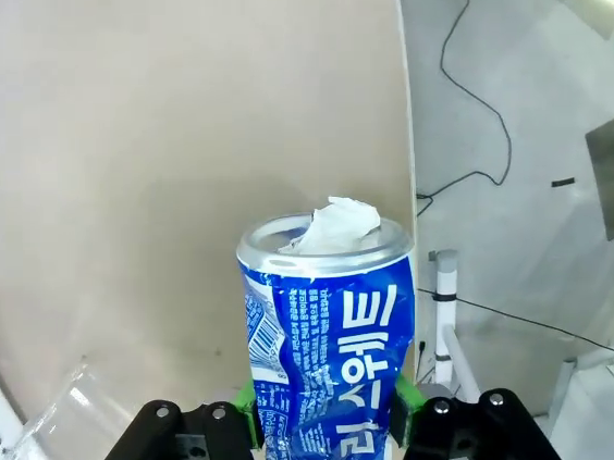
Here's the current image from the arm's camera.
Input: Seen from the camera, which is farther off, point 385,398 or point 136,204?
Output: point 136,204
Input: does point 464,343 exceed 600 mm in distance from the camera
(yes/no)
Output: yes
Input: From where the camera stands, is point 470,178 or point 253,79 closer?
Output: point 253,79
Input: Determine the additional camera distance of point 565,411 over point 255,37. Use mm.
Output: approximately 1031 mm
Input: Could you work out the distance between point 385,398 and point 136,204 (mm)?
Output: approximately 126 mm
